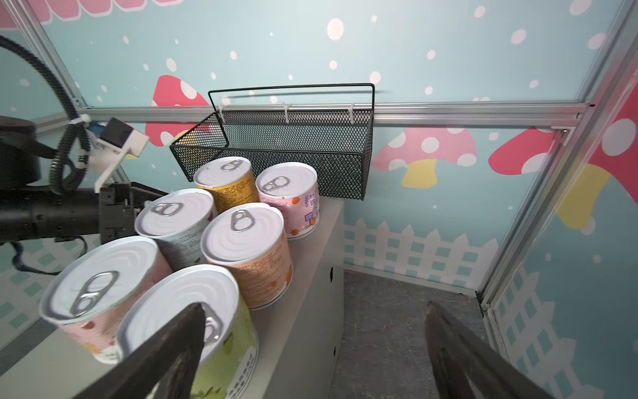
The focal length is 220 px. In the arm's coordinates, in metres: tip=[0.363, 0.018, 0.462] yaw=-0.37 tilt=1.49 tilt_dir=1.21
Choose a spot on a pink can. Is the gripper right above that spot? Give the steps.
Pink can: pixel (286, 183)
Where the gripper would land: (316, 371)
Offset right in the image ≈ -0.032 m
Offset up in the image ≈ 0.175 m
Image right, in the arm's axes = (cos(yaw), sin(yaw)) = (cos(-0.37), sin(-0.37)) = (0.932, -0.362)
Image up, in the arm's axes = (-sin(yaw), cos(yaw)) = (0.362, 0.932)
Move = offset right * image right + offset up * image up = -0.032 * (0.932, -0.362) + 0.175 * (0.362, 0.932) = (0.034, 0.175) m
Target = tip + move = (0.363, 0.018) + (0.034, 0.175) = (0.397, 0.193) m
Distance to move = sqrt(0.034^2 + 0.175^2) = 0.178 m
Lined up (within 0.02 m)? 0.178 >= 0.02, so no
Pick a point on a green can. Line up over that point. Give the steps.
Green can: pixel (204, 284)
Where the gripper would land: (316, 371)
Offset right in the image ≈ -0.081 m
Offset up in the image ≈ 0.052 m
Image right, in the arm's axes = (cos(yaw), sin(yaw)) = (cos(-0.37), sin(-0.37)) = (0.932, -0.362)
Image up, in the arm's axes = (-sin(yaw), cos(yaw)) = (0.362, 0.932)
Move = offset right * image right + offset up * image up = -0.081 * (0.932, -0.362) + 0.052 * (0.362, 0.932) = (-0.057, 0.078) m
Target = tip + move = (0.363, 0.018) + (-0.057, 0.078) = (0.306, 0.096) m
Distance to move = sqrt((-0.057)^2 + 0.078^2) = 0.097 m
Lined up before moving (within 0.02 m)? 0.097 >= 0.02, so no
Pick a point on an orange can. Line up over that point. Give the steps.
Orange can: pixel (224, 176)
Where the gripper would land: (316, 371)
Offset right in the image ≈ -0.115 m
Offset up in the image ≈ 0.202 m
Image right, in the arm's axes = (cos(yaw), sin(yaw)) = (cos(-0.37), sin(-0.37)) = (0.932, -0.362)
Image up, in the arm's axes = (-sin(yaw), cos(yaw)) = (0.362, 0.932)
Move = offset right * image right + offset up * image up = -0.115 * (0.932, -0.362) + 0.202 * (0.362, 0.932) = (-0.034, 0.230) m
Target = tip + move = (0.363, 0.018) + (-0.034, 0.230) = (0.329, 0.248) m
Distance to move = sqrt((-0.034)^2 + 0.230^2) = 0.232 m
Lined up before moving (within 0.02 m)? 0.232 >= 0.02, so no
